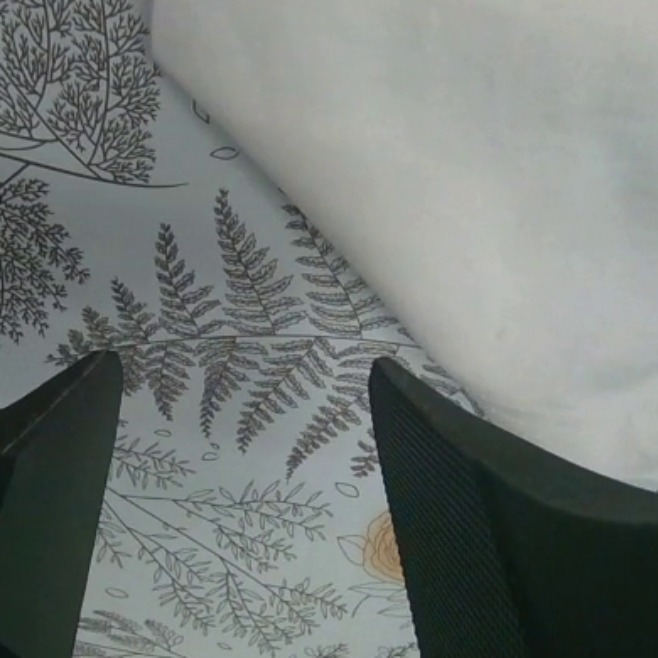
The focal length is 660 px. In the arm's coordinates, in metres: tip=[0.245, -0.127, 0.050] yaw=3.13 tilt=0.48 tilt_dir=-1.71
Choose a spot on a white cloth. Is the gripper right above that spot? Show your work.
White cloth: at (518, 90)
Spot straight below the gripper: (231, 304)
Error right in the image: about 0.069 m
Error up in the image: about 0.058 m
Image right, in the arm's axes = (cos(yaw), sin(yaw)) = (cos(3.13), sin(3.13)) = (-1.000, 0.012)
Image up, in the arm's axes = (-sin(yaw), cos(yaw)) = (-0.012, -1.000)
Move = error right * image right + error up * image up = 0.069 * (-1.000, 0.012) + 0.058 * (-0.012, -1.000) = (-0.070, -0.057) m
New position = tip + move = (0.245, -0.127) + (-0.070, -0.057) = (0.175, -0.184) m
Length of the move = sqrt((-0.070)^2 + (-0.057)^2) = 0.090 m
Lined up (within 0.02 m)? 0.090 >= 0.02, so no
